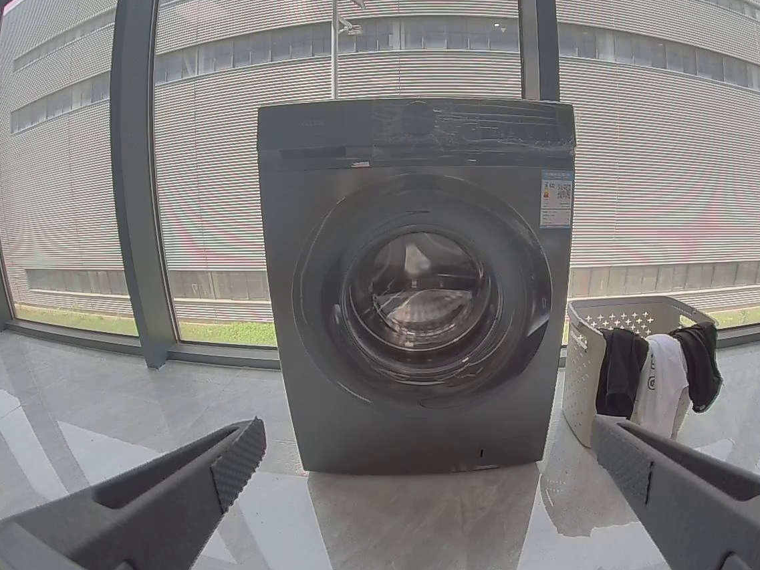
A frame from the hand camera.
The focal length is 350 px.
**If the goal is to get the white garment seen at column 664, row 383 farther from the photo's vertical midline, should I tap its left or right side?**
left

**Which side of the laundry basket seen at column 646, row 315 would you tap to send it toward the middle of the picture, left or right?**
right

